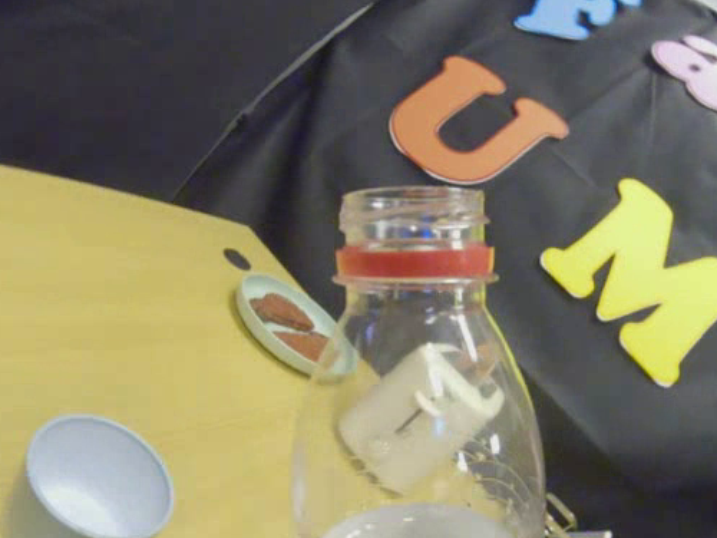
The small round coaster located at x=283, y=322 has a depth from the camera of 69 centimeters.
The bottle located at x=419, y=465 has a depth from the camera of 8 centimeters.
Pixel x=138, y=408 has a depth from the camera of 40 centimeters.
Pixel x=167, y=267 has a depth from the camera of 67 centimeters.
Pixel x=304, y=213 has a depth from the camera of 101 centimeters.
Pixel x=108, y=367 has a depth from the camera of 42 centimeters.
